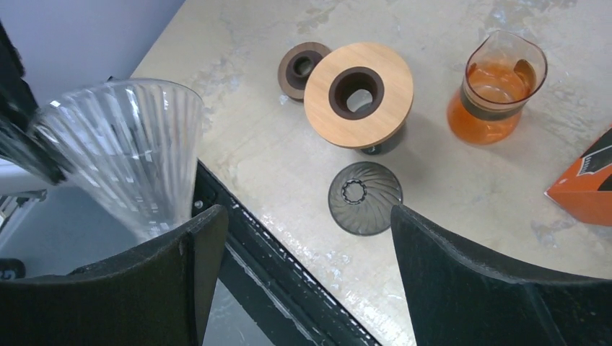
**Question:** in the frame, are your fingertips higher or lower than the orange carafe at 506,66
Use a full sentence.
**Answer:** The fingertips are lower in the frame.

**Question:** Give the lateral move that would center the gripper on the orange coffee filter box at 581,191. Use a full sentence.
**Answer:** The horizontal offset in the image from the tool tip to the orange coffee filter box at 581,191 is 27.8 cm right.

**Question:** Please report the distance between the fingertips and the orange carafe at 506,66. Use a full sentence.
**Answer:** Distance from the claw tips to the orange carafe at 506,66 is estimated at 32.4 cm.

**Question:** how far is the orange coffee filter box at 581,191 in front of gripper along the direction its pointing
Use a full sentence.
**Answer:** Projected onto the approach axis, the distance from the fingertips to the orange coffee filter box at 581,191 comes to 10.6 cm.

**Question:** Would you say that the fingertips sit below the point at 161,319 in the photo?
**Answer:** No.

